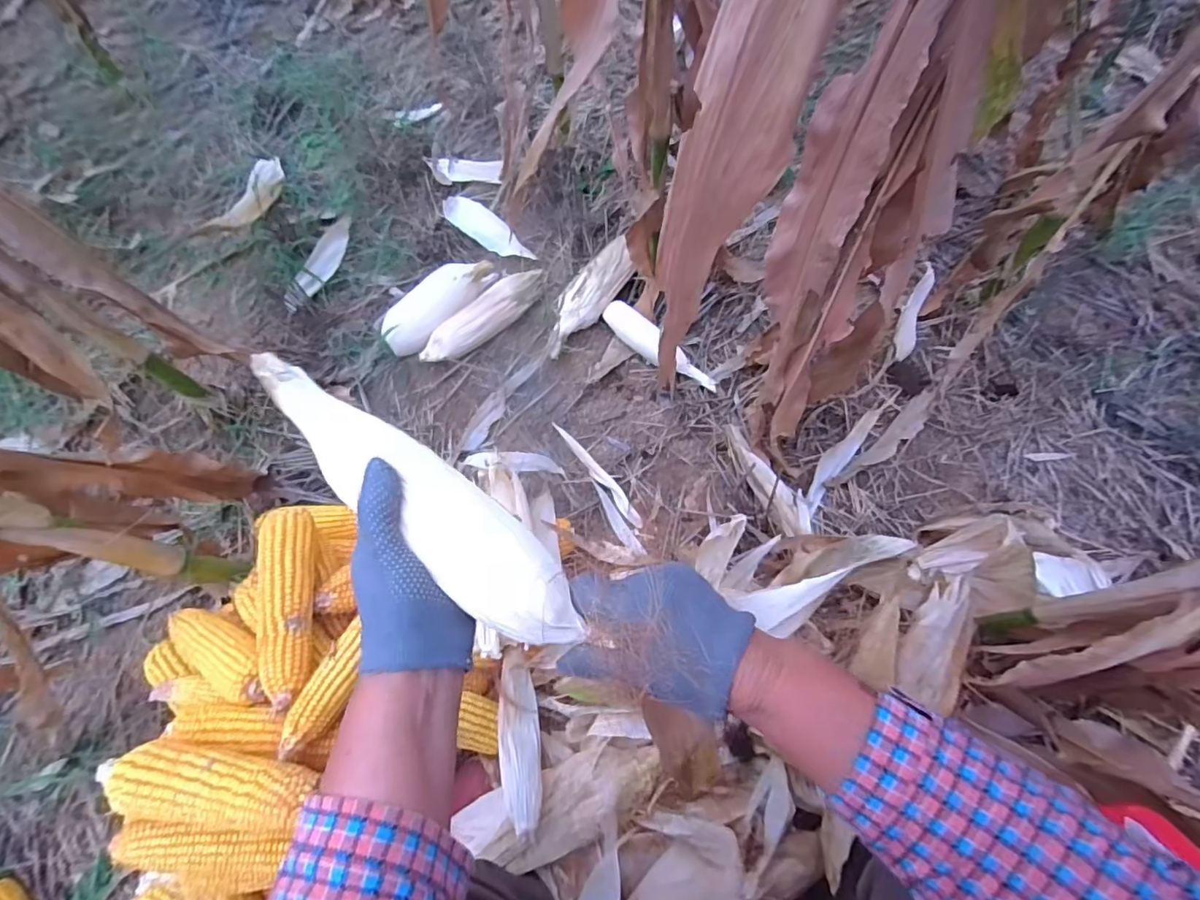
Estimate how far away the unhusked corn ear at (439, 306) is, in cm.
96.3
